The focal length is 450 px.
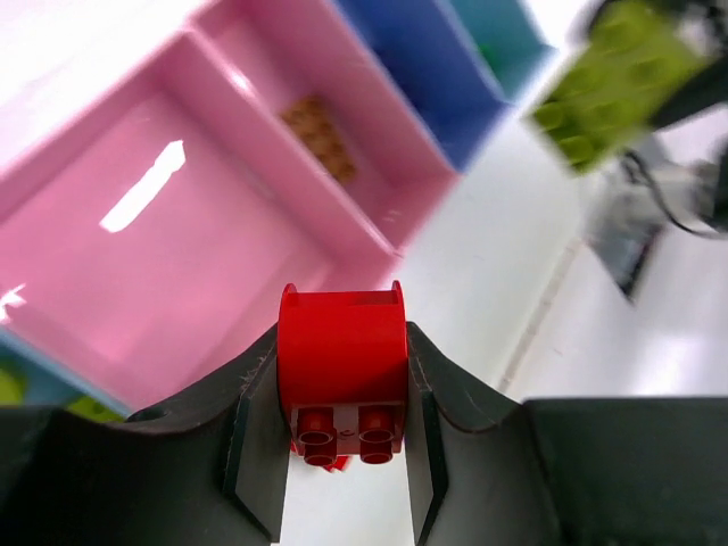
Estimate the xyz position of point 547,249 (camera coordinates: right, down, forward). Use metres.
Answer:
(0.185, -0.025, 0.460)

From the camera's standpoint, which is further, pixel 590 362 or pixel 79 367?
pixel 590 362

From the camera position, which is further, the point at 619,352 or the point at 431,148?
the point at 619,352

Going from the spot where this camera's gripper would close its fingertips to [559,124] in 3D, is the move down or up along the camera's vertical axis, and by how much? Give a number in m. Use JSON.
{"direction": "up", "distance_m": 0.071}

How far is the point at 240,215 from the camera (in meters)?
0.29

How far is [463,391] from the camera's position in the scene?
83 mm

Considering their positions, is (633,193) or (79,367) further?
(633,193)

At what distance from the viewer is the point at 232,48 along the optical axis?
28.3cm

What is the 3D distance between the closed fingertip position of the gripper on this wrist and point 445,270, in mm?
249

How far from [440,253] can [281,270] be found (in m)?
0.15

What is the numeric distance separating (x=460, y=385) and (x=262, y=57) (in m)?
0.28

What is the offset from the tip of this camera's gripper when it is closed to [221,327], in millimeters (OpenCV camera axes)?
(-87, 16, 134)

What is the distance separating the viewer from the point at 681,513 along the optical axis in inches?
1.19

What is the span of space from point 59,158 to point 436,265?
0.27 m

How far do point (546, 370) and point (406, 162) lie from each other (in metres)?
0.27

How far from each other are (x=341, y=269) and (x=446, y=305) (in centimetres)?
11.9

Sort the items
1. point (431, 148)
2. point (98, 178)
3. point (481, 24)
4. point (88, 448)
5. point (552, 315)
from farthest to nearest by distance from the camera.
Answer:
point (552, 315) → point (481, 24) → point (431, 148) → point (98, 178) → point (88, 448)

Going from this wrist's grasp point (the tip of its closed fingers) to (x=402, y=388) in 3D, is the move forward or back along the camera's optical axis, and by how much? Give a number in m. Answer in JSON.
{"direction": "back", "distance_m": 0.062}

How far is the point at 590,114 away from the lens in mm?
148

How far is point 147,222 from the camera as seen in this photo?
260mm

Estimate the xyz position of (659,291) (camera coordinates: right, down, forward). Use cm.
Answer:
(37.8, 2.4, 57.5)

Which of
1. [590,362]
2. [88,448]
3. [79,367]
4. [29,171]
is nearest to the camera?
[88,448]

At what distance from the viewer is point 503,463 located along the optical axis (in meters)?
0.03

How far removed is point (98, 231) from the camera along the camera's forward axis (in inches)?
9.71

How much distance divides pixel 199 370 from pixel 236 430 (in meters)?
0.26

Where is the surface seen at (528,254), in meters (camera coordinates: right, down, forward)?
(0.159, -0.019, 0.443)

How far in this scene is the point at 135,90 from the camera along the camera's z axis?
0.23m
